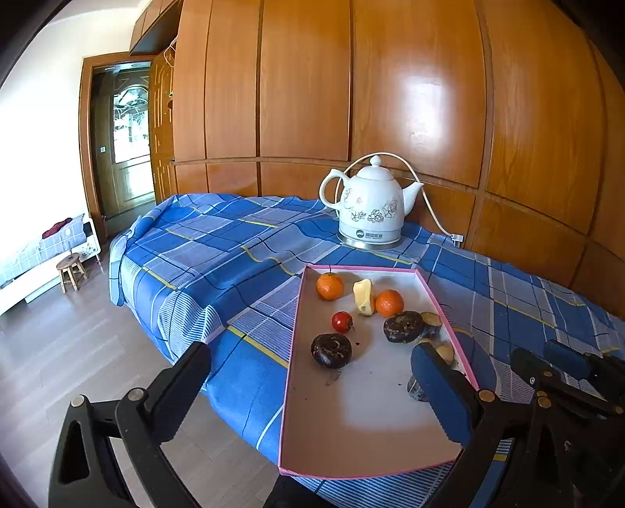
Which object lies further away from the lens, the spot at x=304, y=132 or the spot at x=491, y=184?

the spot at x=304, y=132

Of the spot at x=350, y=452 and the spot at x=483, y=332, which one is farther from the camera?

the spot at x=483, y=332

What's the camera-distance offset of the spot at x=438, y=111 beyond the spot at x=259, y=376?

20.6 cm

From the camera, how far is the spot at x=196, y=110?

90.2 cm

